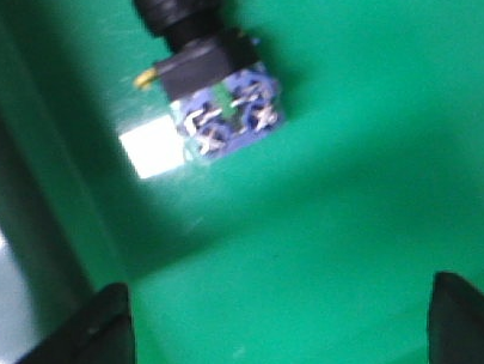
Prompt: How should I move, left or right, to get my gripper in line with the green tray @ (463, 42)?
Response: right

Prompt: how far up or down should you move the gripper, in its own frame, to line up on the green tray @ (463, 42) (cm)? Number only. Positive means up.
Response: 3.5

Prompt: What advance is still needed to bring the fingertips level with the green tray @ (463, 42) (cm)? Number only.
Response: 12.6

